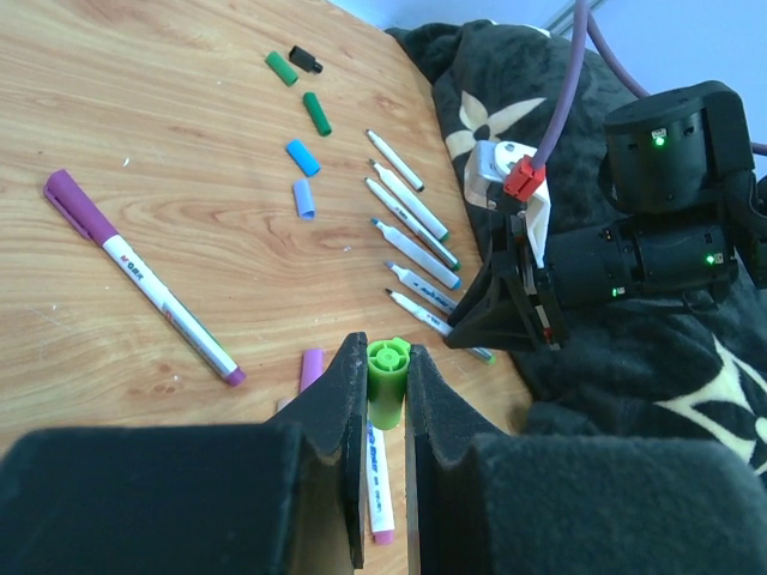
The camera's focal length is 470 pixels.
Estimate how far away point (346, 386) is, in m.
0.102
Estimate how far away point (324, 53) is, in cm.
50.2
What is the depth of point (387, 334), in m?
0.364
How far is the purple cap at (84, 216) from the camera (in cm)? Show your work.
Real size ~ 4.0 cm
Edges: (50, 177), (105, 241)
Size in pixels = sqrt((105 - 50)**2 + (241 - 177)**2) = 84 px
Distance = focal length * real size / size in pixels = 470 * 4.0 / 84 = 22.4 cm
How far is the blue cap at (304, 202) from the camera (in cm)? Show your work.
Real size ~ 3.2 cm
Edges: (300, 179), (308, 219)
Size in pixels = sqrt((308 - 300)**2 + (219 - 179)**2) = 41 px
Distance = focal length * real size / size in pixels = 470 * 3.2 / 41 = 36.7 cm
